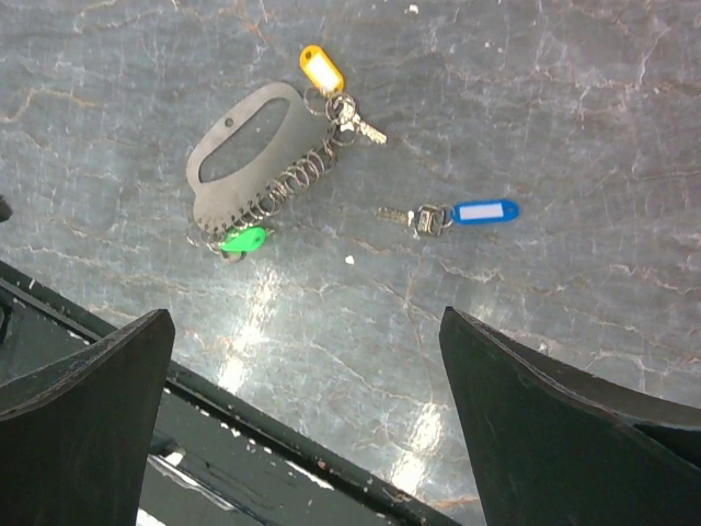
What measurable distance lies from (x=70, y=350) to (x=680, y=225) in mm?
516

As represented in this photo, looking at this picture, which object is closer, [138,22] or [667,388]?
[667,388]

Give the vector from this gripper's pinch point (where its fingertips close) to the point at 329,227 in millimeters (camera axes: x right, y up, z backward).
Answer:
(-3, 47, -238)

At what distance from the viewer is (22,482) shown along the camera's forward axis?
68 millimetres

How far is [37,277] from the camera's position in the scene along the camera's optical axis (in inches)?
17.34

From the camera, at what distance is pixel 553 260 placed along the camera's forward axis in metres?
0.36

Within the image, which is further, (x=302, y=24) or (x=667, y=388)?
(x=302, y=24)

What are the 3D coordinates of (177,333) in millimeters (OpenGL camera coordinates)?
(-155, -64, -412)

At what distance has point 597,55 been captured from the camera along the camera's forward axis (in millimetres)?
350

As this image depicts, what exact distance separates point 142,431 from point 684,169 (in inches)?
14.79

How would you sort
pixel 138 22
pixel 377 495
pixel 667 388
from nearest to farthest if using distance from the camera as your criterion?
pixel 667 388 → pixel 377 495 → pixel 138 22

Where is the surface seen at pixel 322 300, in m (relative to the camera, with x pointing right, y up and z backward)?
(-0.024, -0.031, -0.388)

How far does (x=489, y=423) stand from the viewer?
0.370ft

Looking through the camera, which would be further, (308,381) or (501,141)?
(308,381)

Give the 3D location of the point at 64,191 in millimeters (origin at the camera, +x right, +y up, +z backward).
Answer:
(-277, 70, -434)

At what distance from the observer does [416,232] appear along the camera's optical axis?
37.4 cm

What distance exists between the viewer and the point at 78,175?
43.1cm

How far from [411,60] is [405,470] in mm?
323

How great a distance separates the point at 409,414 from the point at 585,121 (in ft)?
0.83

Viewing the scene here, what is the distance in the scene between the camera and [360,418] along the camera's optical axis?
0.38 metres

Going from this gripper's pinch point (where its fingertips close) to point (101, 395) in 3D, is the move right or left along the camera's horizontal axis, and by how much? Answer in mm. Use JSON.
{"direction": "left", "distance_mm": 38}

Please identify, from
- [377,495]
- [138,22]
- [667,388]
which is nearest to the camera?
[667,388]

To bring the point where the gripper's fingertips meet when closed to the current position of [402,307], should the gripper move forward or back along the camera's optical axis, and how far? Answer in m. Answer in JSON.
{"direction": "forward", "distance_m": 0.228}

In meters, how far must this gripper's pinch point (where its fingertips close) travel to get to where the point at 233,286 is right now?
0.27

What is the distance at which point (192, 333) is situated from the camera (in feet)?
1.35

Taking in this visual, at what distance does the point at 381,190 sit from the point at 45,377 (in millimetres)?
314
